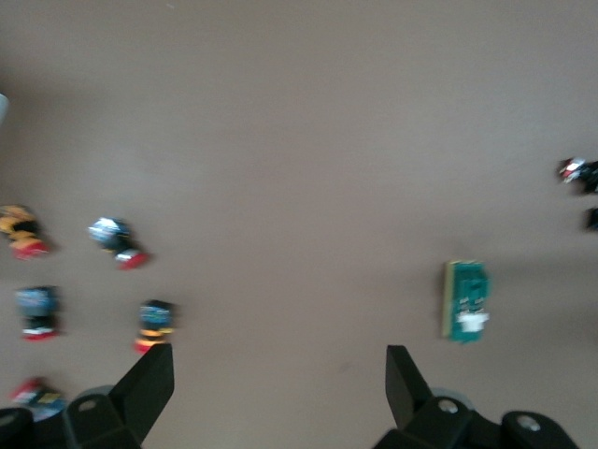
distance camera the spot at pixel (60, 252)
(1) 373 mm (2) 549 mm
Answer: 2
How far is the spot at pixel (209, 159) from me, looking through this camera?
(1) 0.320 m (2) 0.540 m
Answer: 2
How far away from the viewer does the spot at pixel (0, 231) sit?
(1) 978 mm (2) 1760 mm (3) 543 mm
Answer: 3
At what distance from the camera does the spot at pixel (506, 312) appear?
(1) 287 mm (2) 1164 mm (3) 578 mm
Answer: 3
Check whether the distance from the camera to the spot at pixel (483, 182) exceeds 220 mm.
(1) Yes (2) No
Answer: 1
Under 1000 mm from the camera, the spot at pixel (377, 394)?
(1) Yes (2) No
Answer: 1
